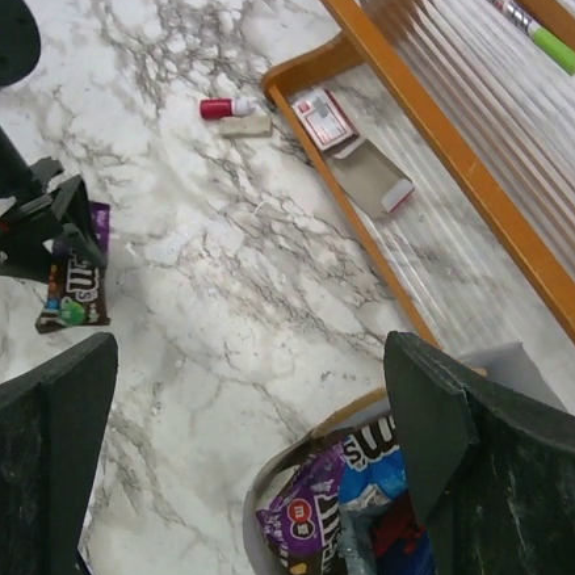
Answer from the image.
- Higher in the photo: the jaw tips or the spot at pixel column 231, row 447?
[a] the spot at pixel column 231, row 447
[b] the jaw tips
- [b] the jaw tips
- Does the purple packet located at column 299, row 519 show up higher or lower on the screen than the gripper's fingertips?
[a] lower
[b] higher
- [a] lower
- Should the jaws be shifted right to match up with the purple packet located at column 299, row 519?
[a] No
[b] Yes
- [b] Yes
